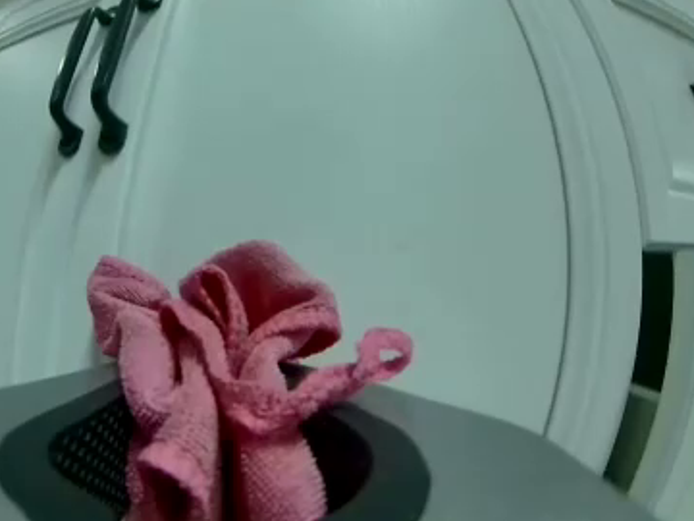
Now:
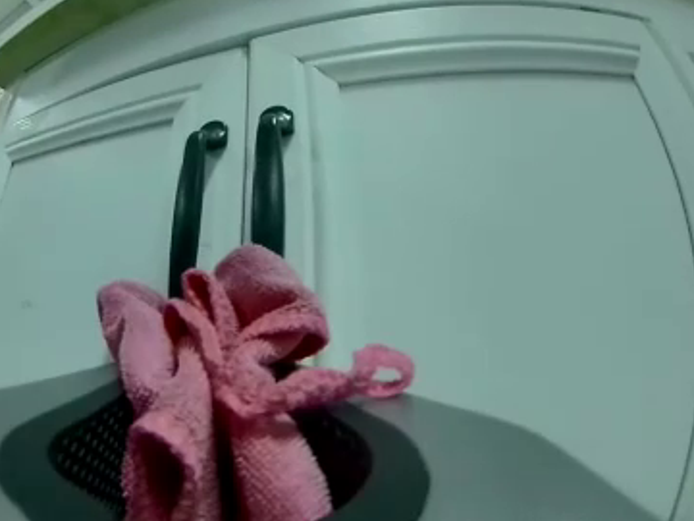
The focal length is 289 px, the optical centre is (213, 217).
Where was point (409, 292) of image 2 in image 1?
[212, 95]
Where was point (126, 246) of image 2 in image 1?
[45, 96]
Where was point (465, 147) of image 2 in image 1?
[281, 5]
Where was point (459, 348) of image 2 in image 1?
[245, 132]
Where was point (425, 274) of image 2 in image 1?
[225, 84]
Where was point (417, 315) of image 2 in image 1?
[215, 110]
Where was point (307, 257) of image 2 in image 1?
[147, 78]
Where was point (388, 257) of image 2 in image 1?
[202, 75]
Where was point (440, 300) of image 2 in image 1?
[234, 99]
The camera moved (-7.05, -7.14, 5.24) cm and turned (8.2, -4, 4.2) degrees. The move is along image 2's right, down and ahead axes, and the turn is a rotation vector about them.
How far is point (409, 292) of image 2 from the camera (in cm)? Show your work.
In image 1: (212, 95)
Lens distortion: too large to triangulate
Estimated depth ≈ 9.9 cm
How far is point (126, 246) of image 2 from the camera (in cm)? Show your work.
In image 1: (45, 96)
Lens distortion: too large to triangulate
Estimated depth ≈ 16.5 cm
